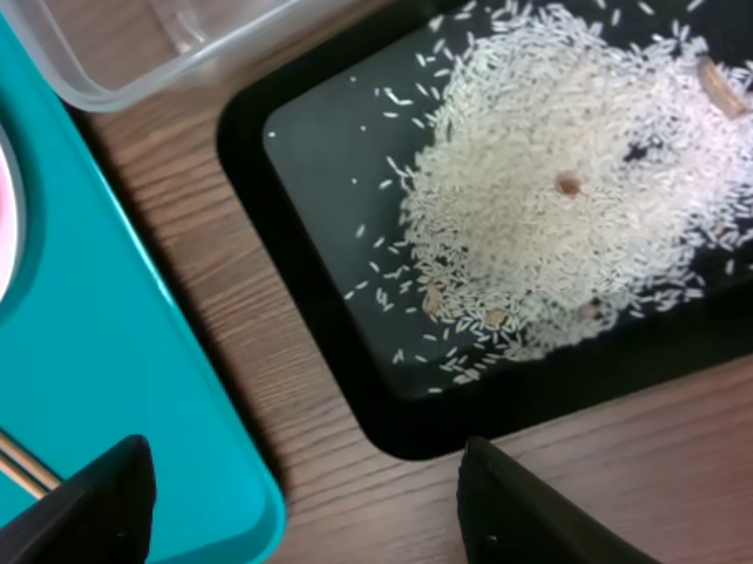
- What 3D move, in the hand's own frame, puts the fingertips on the black tray near x=325, y=173? Answer in metres. No need to be exact. Reply in plain English.
- Move 0.01 m to the right, 0.00 m up and 0.19 m forward.
- If the hand keeps moving straight where it points, how far until the fingertips are level with the teal tray near x=110, y=355? Answer in metres. No need to be exact. Reply in plain English.
- Close to 0.19 m.
- Align with the teal tray near x=110, y=355: left or right? Reply in plain English.
- Left for the teal tray near x=110, y=355.
